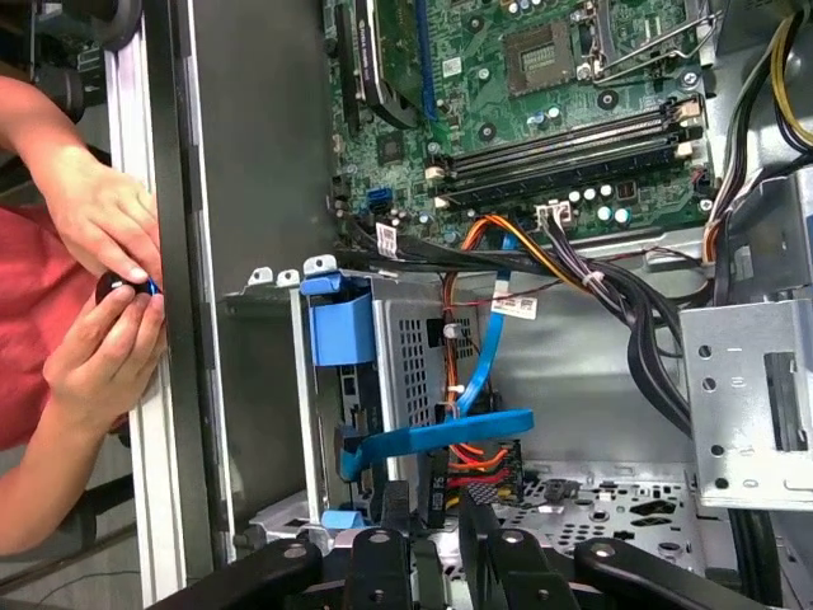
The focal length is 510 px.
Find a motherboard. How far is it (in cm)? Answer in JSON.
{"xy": [526, 108], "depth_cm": 32.3}
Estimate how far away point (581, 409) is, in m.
0.324
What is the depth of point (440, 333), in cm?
28.4
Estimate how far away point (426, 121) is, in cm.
35.0
